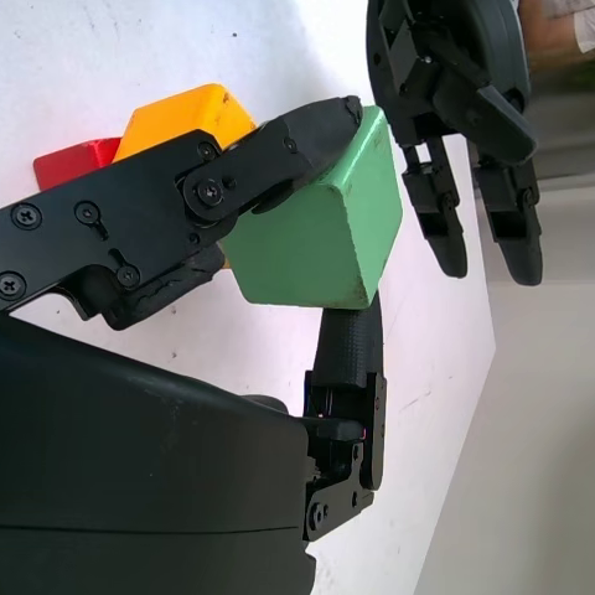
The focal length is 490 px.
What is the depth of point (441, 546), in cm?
68.4
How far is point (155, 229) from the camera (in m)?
0.084
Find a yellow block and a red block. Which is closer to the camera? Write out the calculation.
Yellow block: pixel (207, 108), depth ≈ 16.5 cm
Red block: pixel (67, 164), depth ≈ 19.1 cm
Comparison: 16.5 < 19.1
Closer: yellow block
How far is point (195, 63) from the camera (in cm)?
29.8
